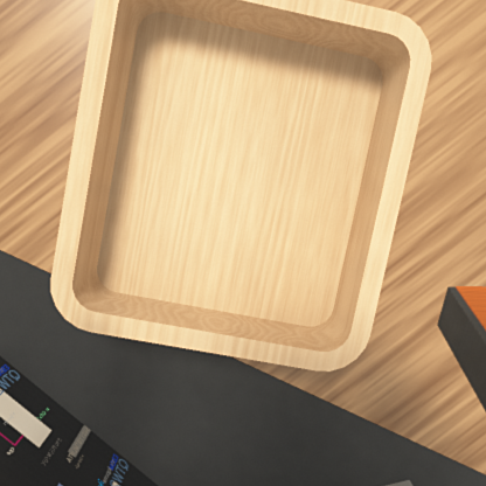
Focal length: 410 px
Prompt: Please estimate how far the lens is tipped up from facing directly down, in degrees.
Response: 9°

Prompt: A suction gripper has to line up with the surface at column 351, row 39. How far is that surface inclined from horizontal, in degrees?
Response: 90°

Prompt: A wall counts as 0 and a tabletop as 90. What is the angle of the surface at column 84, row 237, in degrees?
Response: 1°

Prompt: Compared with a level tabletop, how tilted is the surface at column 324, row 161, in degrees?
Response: 0°

